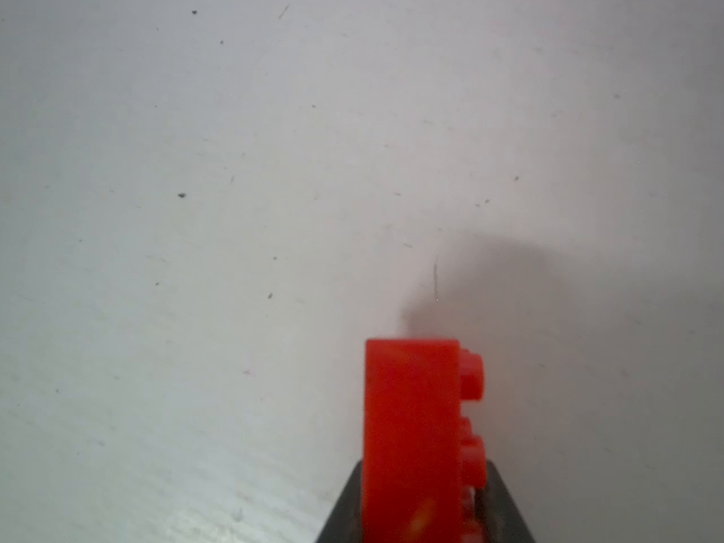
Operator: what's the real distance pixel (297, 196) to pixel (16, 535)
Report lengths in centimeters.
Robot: It's about 13.3 cm.
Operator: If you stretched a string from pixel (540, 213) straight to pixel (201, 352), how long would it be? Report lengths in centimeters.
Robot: It's about 11.2 cm.
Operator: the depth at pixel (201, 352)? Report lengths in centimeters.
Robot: Close to 12.8 cm.
